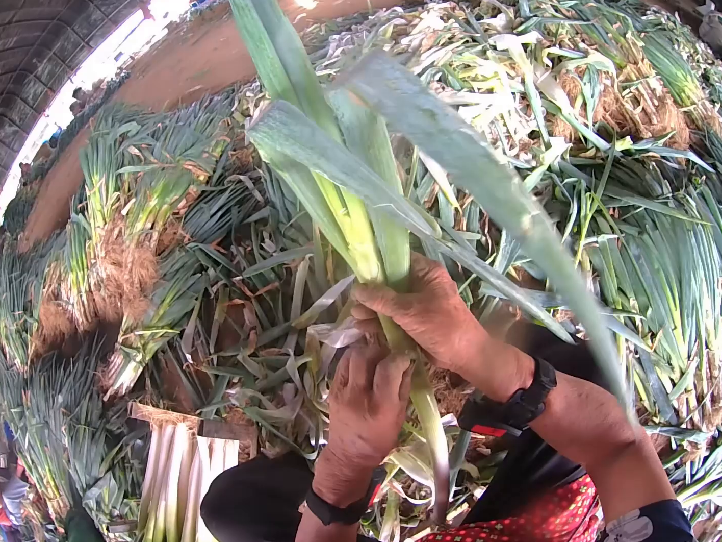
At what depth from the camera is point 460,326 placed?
0.804ft

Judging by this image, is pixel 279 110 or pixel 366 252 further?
pixel 366 252

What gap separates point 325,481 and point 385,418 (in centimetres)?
11.1

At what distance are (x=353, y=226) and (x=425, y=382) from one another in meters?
0.178

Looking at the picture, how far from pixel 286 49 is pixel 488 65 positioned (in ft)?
2.868

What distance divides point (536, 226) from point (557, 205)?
860mm

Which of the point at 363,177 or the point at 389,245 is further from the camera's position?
the point at 389,245

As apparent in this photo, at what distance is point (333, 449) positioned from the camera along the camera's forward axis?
0.279 meters

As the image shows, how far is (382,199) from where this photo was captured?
0.236 m

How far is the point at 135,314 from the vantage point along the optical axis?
0.968m

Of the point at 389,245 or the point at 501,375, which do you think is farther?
the point at 389,245

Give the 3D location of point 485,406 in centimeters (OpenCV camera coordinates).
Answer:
(13.0, 13.9, 28.5)

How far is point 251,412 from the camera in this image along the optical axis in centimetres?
66.5

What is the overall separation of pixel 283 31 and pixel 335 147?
163mm

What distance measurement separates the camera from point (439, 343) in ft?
0.815

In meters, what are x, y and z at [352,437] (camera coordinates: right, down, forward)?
(-0.007, 0.151, 0.257)

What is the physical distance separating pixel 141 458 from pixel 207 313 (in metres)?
0.664

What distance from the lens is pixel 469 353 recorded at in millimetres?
243

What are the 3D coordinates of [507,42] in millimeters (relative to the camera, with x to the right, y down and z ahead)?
(513, -804, 787)

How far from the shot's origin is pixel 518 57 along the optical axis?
789 millimetres

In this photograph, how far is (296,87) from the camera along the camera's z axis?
0.865ft
